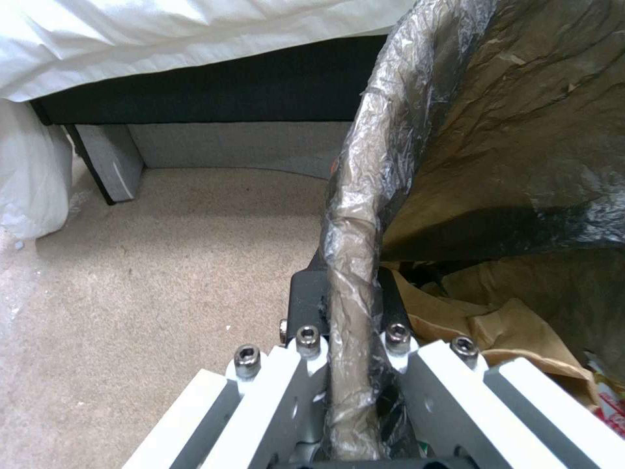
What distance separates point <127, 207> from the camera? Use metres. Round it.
Point <127, 207> is at a depth of 0.86 m.
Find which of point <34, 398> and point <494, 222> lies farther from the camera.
Looking at point <34, 398> and point <494, 222>, the one further back is point <34, 398>.
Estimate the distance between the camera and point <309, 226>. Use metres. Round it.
The distance between the camera and point <309, 226> comes out to 0.80 m.
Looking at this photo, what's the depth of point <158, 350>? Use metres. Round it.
Point <158, 350> lies at roughly 0.64 m from the camera.
